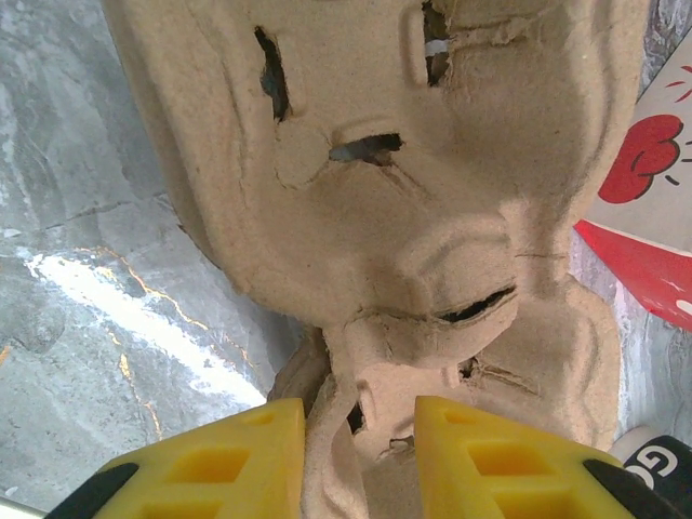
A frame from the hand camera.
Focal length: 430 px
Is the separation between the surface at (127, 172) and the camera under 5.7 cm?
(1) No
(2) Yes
(1)
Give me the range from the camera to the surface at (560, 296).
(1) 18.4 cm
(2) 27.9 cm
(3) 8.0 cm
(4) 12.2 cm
(4)
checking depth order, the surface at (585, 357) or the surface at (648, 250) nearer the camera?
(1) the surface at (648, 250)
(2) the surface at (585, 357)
(2)
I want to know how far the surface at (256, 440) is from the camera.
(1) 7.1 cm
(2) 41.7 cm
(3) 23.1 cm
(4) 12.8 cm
(1)
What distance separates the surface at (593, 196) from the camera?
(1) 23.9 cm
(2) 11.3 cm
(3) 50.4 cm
(2)
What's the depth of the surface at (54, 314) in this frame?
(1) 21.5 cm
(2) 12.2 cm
(2)
